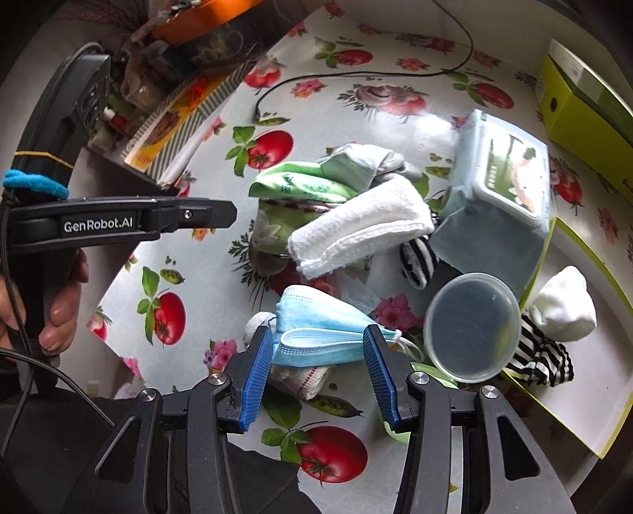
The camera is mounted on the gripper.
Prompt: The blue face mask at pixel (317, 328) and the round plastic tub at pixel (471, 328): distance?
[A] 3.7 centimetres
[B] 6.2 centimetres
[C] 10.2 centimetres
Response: [C] 10.2 centimetres

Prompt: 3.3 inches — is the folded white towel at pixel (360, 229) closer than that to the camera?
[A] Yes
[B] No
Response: [B] No

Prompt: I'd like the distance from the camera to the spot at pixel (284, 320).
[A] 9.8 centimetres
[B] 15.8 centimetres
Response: [B] 15.8 centimetres

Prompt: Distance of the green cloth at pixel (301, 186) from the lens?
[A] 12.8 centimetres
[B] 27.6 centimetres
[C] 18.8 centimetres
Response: [C] 18.8 centimetres

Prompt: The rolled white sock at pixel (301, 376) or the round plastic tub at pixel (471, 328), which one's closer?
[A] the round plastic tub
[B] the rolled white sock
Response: [A] the round plastic tub

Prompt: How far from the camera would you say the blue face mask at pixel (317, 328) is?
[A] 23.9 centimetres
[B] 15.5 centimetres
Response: [B] 15.5 centimetres

